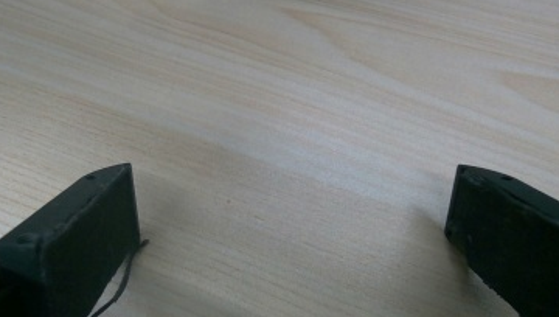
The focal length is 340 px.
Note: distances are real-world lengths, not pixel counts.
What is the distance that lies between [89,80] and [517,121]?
0.508ft

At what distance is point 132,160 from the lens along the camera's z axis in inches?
4.25

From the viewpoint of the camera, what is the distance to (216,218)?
0.101 meters

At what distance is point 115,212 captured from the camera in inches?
2.83

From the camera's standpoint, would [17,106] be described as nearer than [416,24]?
Yes

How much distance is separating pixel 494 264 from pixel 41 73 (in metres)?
0.155

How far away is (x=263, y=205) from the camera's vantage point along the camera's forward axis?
103 millimetres

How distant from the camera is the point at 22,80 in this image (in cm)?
12.1

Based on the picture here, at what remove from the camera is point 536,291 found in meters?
0.067

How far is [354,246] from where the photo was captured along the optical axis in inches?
3.90

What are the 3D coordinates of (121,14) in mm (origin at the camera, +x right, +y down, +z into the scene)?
(-67, -61, 138)

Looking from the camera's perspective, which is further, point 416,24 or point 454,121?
point 416,24

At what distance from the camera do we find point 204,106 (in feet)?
0.390

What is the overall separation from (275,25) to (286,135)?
0.052m

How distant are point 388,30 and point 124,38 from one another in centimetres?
10.7

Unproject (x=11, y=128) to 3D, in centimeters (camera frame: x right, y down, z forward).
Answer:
(-9.3, -1.0, 11.1)

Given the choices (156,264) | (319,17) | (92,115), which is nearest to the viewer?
(156,264)

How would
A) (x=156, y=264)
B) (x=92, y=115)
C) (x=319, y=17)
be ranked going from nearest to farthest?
(x=156, y=264) → (x=92, y=115) → (x=319, y=17)

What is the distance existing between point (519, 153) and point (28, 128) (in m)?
0.166

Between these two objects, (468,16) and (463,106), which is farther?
(468,16)

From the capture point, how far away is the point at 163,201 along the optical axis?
102 millimetres

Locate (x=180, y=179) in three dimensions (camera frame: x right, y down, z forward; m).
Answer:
(-0.031, 0.007, 0.106)

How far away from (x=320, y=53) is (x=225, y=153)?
0.056m
